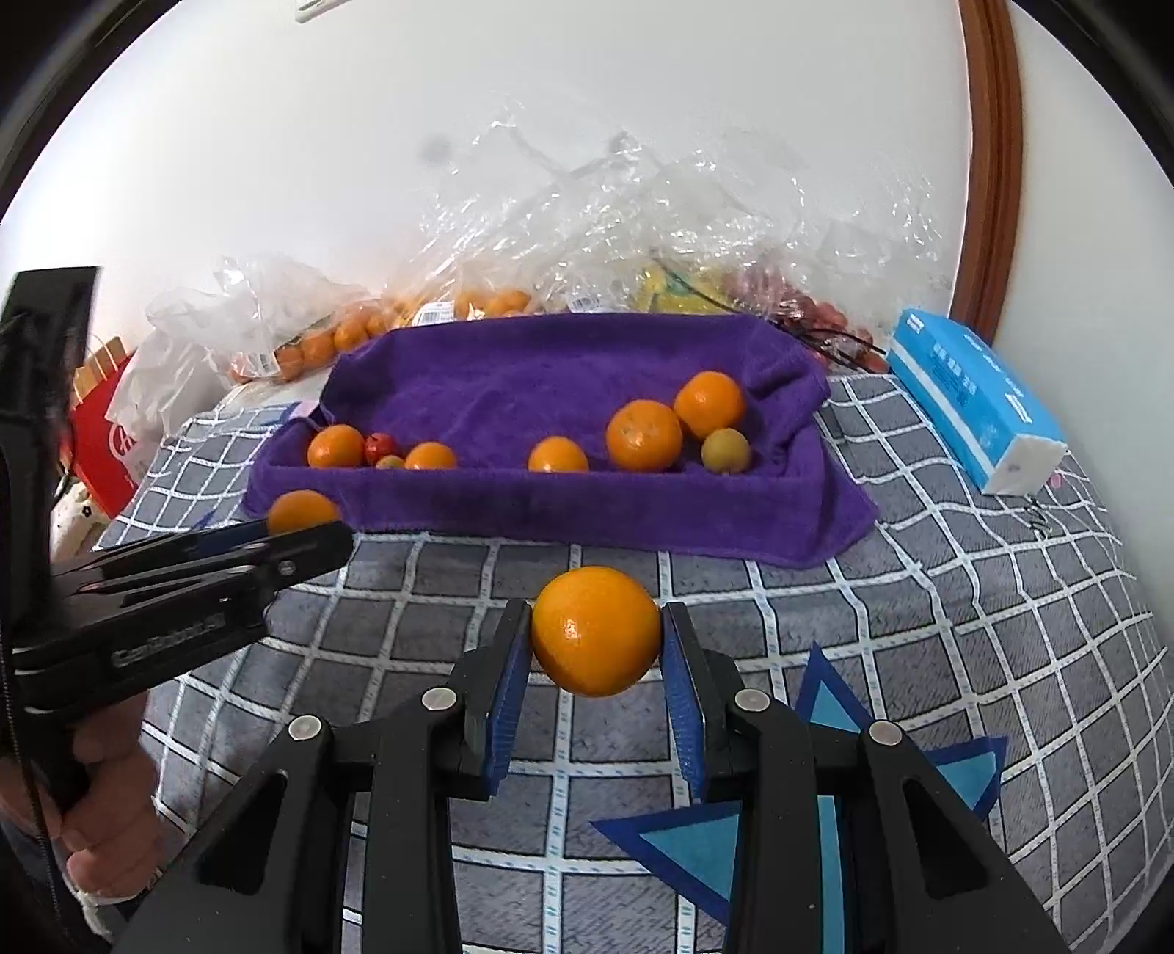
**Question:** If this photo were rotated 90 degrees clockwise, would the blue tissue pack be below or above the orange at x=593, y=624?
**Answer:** below

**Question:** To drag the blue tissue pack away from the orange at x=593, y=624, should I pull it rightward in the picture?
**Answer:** yes

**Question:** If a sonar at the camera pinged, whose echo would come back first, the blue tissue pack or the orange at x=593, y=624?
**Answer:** the orange

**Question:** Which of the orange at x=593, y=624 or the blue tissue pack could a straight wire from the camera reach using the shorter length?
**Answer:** the orange

